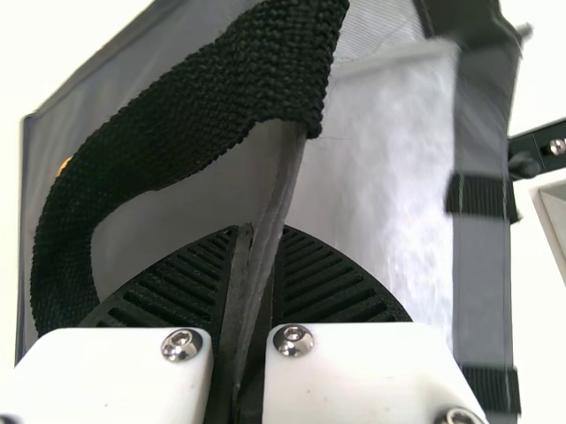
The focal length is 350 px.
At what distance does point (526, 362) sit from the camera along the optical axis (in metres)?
0.513

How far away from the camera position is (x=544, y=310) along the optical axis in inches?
19.00

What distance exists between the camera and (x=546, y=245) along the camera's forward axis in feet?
1.488

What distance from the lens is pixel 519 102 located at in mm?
418

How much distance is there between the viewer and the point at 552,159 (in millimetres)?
290

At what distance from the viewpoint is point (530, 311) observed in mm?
494

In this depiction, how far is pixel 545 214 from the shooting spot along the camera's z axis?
44.1cm

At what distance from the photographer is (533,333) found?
50.0 cm

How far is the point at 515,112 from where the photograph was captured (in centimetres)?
42.4
